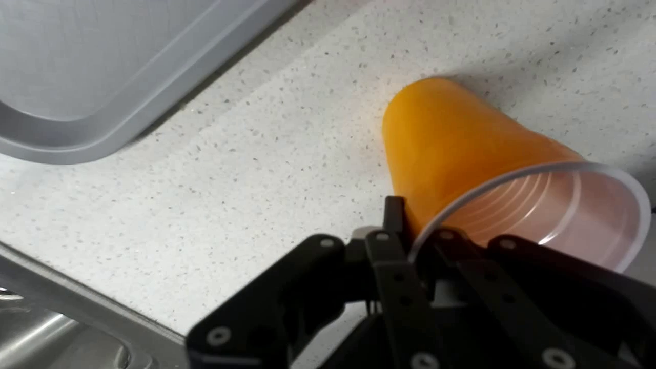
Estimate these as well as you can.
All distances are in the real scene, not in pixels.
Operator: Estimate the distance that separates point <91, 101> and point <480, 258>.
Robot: roughly 209 mm
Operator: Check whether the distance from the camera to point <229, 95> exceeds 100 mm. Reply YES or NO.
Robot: YES
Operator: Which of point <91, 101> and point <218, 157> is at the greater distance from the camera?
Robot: point <218, 157>
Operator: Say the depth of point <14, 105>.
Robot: roughly 201 mm
